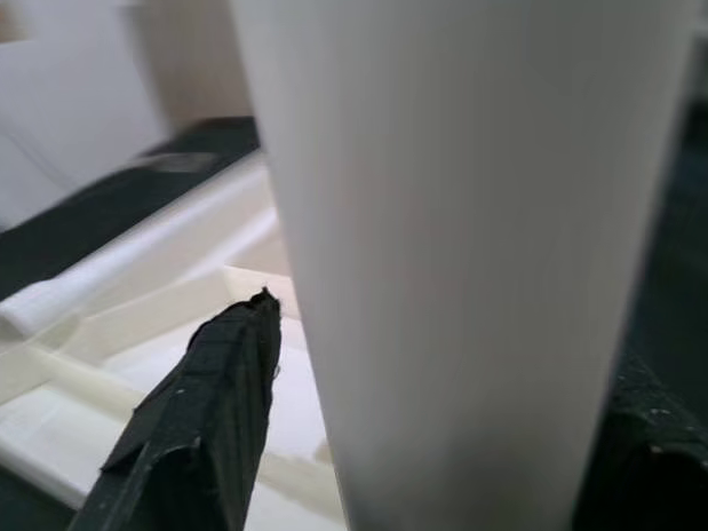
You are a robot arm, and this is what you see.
Distance from camera: which is greater, the surface at (30,446) or the surface at (365,445)?
the surface at (30,446)
I want the one farther from the camera, the surface at (418,97) or the surface at (146,319).
the surface at (146,319)
So how far away from us is the surface at (526,505) in this picture?
61 mm
Tell me the distance from the camera to the surface at (573,500).
65 mm
The surface at (447,507) is how far from the camera?
61 mm
How far is it from the surface at (573,500) over to the surface at (146,319)?
310 mm
